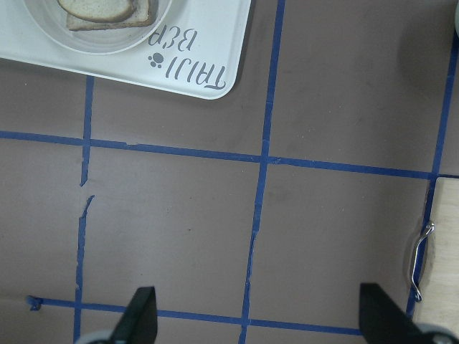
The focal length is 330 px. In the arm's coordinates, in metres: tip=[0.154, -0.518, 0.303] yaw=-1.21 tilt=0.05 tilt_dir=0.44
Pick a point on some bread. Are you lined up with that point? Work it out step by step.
Bread: pixel (83, 12)
Going straight down, the gripper lands at: (241, 200)
Gap right in the image ≈ -0.191 m
Gap up in the image ≈ 0.242 m
Image right, in the arm's axes = (cos(yaw), sin(yaw)) = (cos(-1.21), sin(-1.21)) = (0.353, -0.936)
Image up, in the arm's axes = (-sin(yaw), cos(yaw)) = (0.936, 0.353)
Move = gap right · image right + gap up · image up = -0.191 · (0.353, -0.936) + 0.242 · (0.936, 0.353) = (0.159, 0.264) m
Goal = tip + move = (0.154, -0.518) + (0.159, 0.264) = (0.313, -0.254) m
Length of the move = √(0.159² + 0.264²) = 0.308 m
Lined up (within 0.02 m)? 0.308 ≥ 0.02, so no
